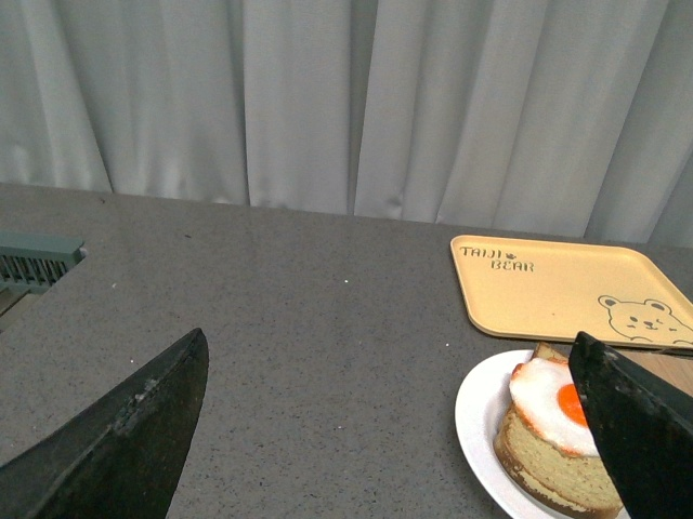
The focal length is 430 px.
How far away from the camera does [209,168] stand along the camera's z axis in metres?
0.74

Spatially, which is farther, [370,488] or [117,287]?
[117,287]

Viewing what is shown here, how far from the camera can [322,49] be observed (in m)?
0.60

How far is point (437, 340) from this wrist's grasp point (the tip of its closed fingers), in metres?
0.42

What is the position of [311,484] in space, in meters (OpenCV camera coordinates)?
(-0.028, 0.176, 0.345)

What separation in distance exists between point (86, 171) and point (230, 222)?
0.29 meters

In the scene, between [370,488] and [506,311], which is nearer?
[370,488]

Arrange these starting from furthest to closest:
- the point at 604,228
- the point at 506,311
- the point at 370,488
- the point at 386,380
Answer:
1. the point at 604,228
2. the point at 506,311
3. the point at 386,380
4. the point at 370,488

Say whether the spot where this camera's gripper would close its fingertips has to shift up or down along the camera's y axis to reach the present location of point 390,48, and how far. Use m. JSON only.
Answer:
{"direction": "up", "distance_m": 0.316}

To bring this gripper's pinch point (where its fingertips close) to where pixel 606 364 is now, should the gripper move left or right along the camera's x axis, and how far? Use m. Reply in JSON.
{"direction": "right", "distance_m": 0.042}

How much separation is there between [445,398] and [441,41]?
46.6 cm

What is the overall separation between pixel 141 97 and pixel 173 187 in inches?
6.16

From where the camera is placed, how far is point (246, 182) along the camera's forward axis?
0.76m

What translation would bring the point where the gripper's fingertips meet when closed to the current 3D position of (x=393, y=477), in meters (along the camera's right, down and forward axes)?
(0.029, 0.156, 0.252)

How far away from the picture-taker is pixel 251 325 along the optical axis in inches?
19.73

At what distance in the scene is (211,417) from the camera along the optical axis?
0.39 m

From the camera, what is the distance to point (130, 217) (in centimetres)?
70.6

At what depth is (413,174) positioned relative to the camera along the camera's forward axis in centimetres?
69.5

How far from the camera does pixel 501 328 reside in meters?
0.52

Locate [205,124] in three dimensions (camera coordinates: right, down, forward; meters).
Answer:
(-0.226, -0.226, 0.690)

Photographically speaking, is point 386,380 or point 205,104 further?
point 205,104

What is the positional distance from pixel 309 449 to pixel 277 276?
0.27 meters

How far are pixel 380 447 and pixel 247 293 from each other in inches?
10.45

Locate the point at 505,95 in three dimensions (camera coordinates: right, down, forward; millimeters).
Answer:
(223, -239, 603)

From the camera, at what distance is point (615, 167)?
678mm

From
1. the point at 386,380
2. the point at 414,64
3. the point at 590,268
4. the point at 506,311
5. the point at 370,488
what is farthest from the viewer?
the point at 590,268

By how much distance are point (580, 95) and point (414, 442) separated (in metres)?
0.53
